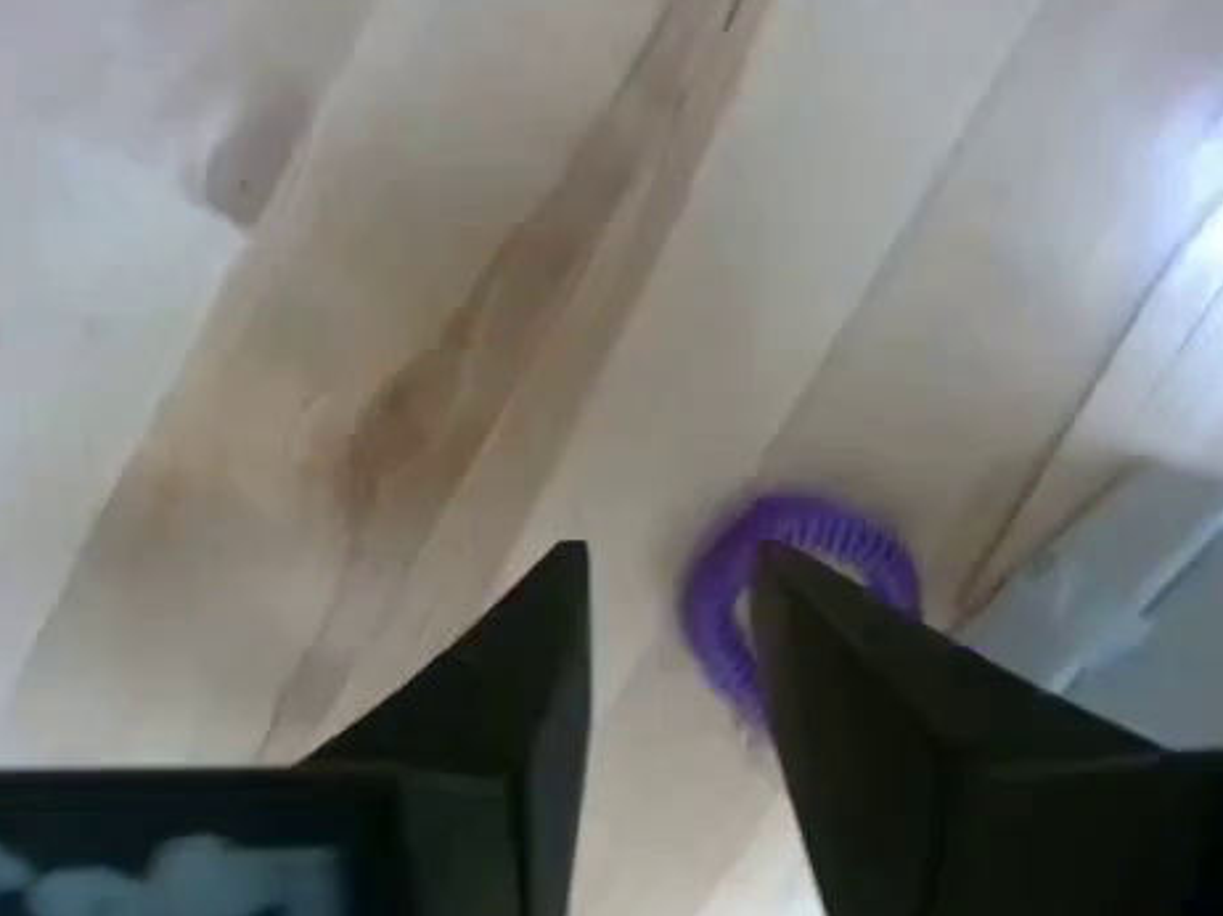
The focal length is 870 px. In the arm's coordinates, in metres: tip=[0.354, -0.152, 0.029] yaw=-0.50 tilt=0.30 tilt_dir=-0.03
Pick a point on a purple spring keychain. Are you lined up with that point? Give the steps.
Purple spring keychain: at (718, 596)
Where the gripper would land: (606, 507)
Gap right in the picture: about 0.020 m
Gap up in the picture: about -0.018 m
Picture right, in the arm's axes = (cos(yaw), sin(yaw)) = (cos(-0.50), sin(-0.50)) = (0.878, -0.479)
Picture up, in the arm's axes = (-sin(yaw), cos(yaw)) = (0.479, 0.878)
Move = gap right * picture right + gap up * picture up = 0.020 * (0.878, -0.479) + (-0.018) * (0.479, 0.878) = (0.009, -0.025) m
New position = tip + move = (0.354, -0.152) + (0.009, -0.025) = (0.363, -0.177) m
Distance to move = sqrt(0.009^2 + (-0.025)^2) = 0.027 m
Lined up (within 0.02 m)? 0.027 >= 0.02, so no
